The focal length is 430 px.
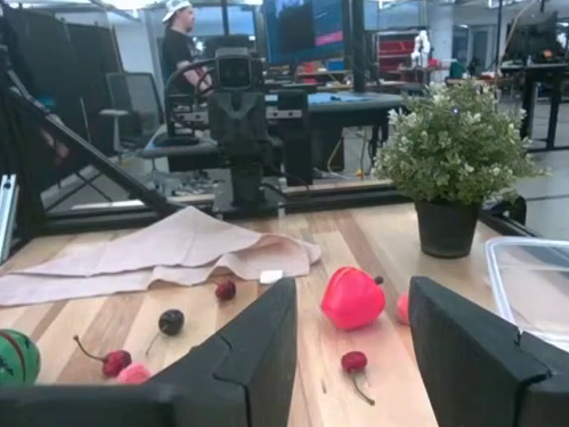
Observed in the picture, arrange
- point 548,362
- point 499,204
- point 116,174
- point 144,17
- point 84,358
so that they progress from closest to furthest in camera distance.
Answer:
point 548,362 < point 84,358 < point 499,204 < point 116,174 < point 144,17

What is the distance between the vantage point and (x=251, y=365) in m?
0.063

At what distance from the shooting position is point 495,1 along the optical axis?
4.094 meters

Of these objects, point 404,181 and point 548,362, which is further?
point 404,181

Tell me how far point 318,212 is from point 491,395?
0.693 m

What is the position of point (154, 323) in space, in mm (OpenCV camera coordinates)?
(-135, 116, 457)

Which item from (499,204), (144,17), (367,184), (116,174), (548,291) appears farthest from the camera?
(144,17)

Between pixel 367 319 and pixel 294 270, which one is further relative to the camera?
pixel 294 270

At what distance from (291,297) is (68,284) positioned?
538 millimetres

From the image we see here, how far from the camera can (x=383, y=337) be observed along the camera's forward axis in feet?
1.314

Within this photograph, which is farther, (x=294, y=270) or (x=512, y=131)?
(x=294, y=270)

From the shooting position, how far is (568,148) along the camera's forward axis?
389.0cm

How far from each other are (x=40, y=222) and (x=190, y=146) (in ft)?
1.509

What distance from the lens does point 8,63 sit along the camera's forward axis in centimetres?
67.0

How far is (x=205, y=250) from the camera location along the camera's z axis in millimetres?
611

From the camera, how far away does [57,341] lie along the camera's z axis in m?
0.441

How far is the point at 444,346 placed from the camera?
0.264ft

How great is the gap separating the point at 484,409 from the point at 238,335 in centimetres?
4.2

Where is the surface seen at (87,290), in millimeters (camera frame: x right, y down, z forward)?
(-240, 94, 537)

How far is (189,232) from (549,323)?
49.7 centimetres

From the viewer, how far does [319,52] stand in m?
1.153

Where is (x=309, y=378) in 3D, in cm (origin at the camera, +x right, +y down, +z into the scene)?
(2.1, 13.8, 35.6)

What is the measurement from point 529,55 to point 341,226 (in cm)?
410.6
